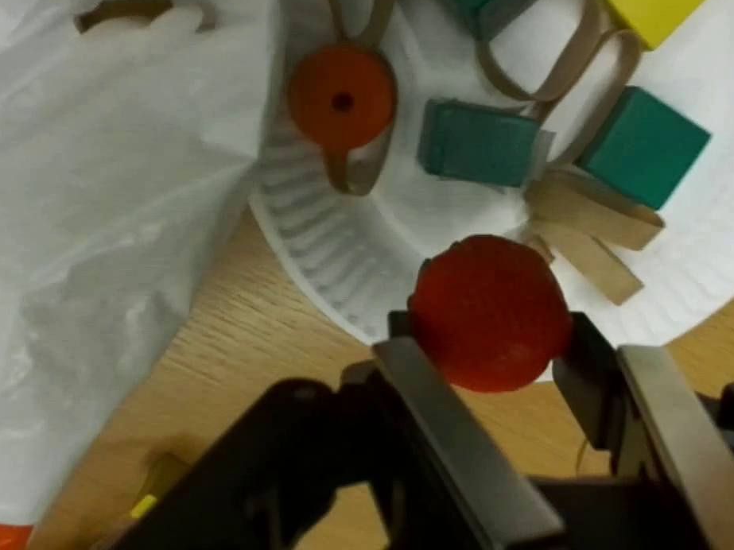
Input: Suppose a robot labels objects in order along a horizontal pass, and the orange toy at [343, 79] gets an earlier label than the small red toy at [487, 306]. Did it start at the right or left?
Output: Left
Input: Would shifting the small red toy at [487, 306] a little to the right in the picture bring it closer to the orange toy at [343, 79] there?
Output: No
